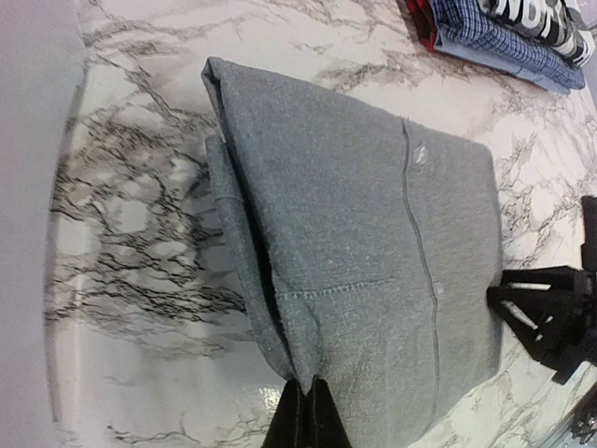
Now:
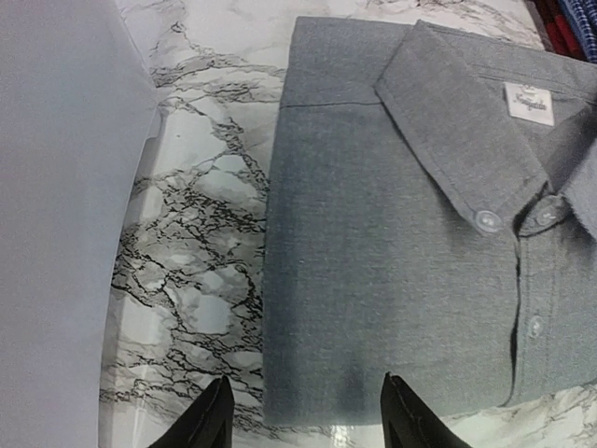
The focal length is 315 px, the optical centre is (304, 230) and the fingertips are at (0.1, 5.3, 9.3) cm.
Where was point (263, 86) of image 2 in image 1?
[165, 42]
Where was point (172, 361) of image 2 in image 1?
[102, 264]
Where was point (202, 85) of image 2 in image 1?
[116, 44]
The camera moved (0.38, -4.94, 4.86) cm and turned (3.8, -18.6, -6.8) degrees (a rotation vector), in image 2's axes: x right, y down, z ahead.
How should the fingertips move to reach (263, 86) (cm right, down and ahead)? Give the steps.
In image 1: (165, 42)
Lens distortion: too large to triangulate
Estimated depth ≈ 17.3 cm
Right of the camera ≈ -2.4 cm
Down from the camera ≈ -8.5 cm
From the fingertips = (right, down, depth) − fingertips = (-2.4, -8.5, 17.3) − (0.1, 5.3, 9.3) = (-2.5, -13.8, 8.0) cm
Between the fingers? no
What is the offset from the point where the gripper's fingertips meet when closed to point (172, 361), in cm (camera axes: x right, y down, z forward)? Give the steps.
In image 1: (102, 264)
Lens distortion: too large to triangulate
Estimated depth ≈ 15.2 cm
Right of the camera ≈ -7.2 cm
Down from the camera ≈ 7.2 cm
From the fingertips = (right, down, depth) − fingertips = (-7.2, 7.2, 15.2) − (0.1, 5.3, 9.3) = (-7.3, 1.9, 5.9) cm
Between the fingers? no
